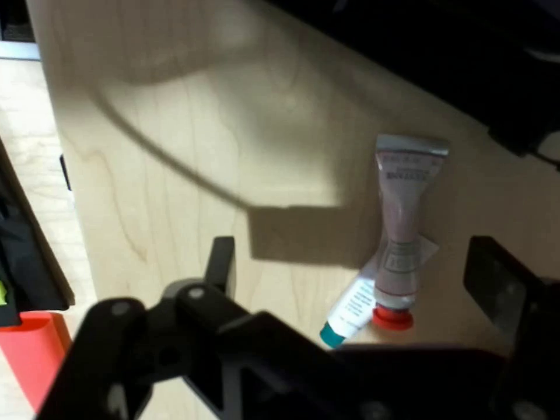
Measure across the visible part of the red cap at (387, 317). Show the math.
Actual span ~ 1.6 cm
Opposite edges: (373, 315), (413, 322)
Apparent span = sqrt((413 - 373)**2 + (322 - 315)**2) = 41 px
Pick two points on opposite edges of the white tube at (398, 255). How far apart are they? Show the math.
Actual span ~ 7.9 cm
Opposite edges: (390, 328), (413, 137)
Apparent span = sqrt((413 - 390)**2 + (328 - 137)**2) = 192 px
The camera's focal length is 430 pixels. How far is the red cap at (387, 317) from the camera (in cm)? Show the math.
Distance = focal length * actual span / apparent span = 430 * 1.6 / 41 = 16.8 cm
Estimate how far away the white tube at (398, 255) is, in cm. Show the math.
Distance = focal length * actual span / apparent span = 430 * 7.9 / 192 = 17.7 cm
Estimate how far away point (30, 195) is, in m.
0.275
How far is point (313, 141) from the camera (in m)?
0.172
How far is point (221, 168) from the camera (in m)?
0.179
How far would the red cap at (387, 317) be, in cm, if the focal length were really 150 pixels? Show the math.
Distance = focal length * actual span / apparent span = 150 * 1.6 / 41 = 5.9 cm
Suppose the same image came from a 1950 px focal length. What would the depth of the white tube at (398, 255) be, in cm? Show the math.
Distance = focal length * actual span / apparent span = 1950 * 7.9 / 192 = 80.2 cm
